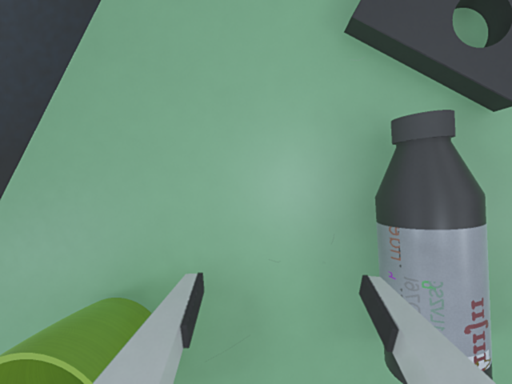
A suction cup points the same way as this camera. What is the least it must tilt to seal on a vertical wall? 86 deg.
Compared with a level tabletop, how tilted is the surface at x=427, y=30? 0 deg.
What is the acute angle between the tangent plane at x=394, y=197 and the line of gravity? 26 deg.
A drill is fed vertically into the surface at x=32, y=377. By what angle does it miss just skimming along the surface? 5 deg.
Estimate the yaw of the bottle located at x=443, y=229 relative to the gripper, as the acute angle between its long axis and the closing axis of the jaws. 85 deg.
